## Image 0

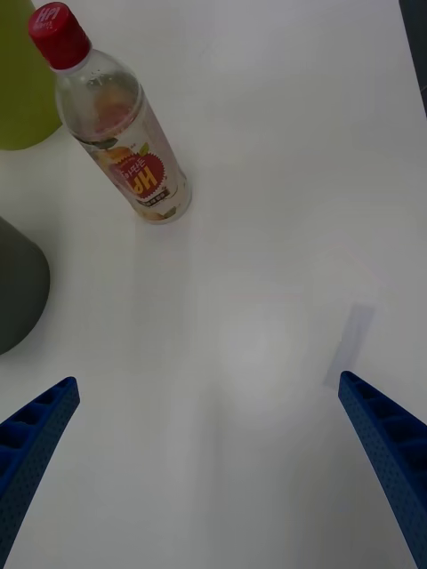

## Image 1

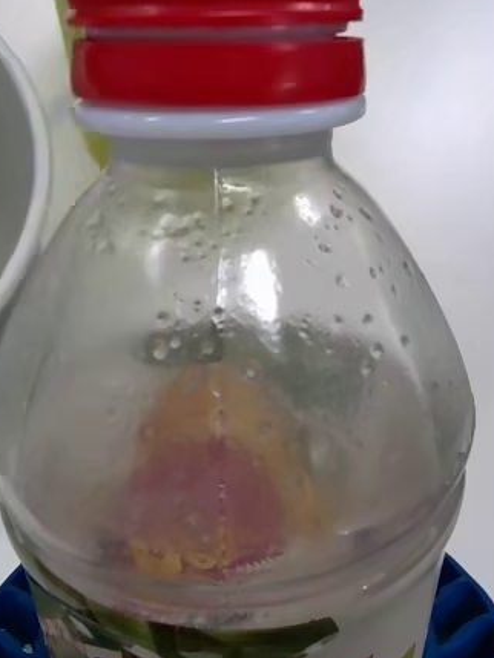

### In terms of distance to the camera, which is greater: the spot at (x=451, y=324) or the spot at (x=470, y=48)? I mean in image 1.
spot at (x=470, y=48)

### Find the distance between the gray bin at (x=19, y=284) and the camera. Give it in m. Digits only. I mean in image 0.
0.352

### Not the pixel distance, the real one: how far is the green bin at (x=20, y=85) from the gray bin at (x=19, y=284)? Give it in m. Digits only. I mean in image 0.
0.241

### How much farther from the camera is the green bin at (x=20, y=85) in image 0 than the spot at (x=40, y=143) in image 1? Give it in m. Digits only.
0.190

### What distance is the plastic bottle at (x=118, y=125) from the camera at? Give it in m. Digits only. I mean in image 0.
0.263

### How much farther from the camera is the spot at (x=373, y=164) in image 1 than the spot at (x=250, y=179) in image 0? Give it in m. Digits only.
0.149

